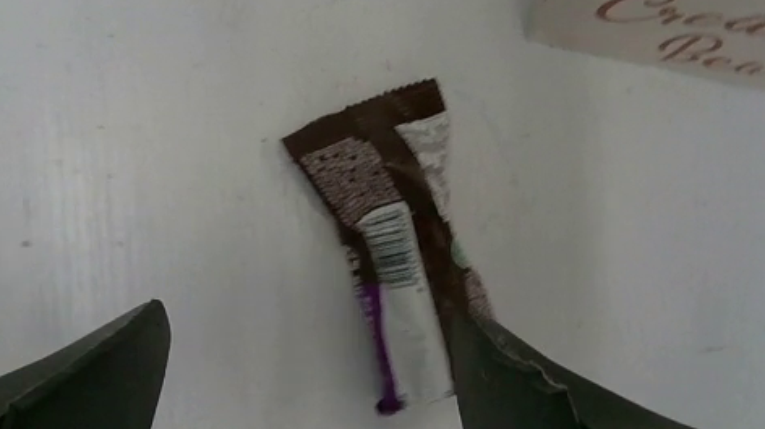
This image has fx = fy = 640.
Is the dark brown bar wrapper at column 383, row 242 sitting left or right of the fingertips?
right
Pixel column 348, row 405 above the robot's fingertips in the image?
no
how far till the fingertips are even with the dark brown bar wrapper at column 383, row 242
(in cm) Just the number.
6.8
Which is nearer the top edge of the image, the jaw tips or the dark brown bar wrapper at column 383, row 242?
the dark brown bar wrapper at column 383, row 242
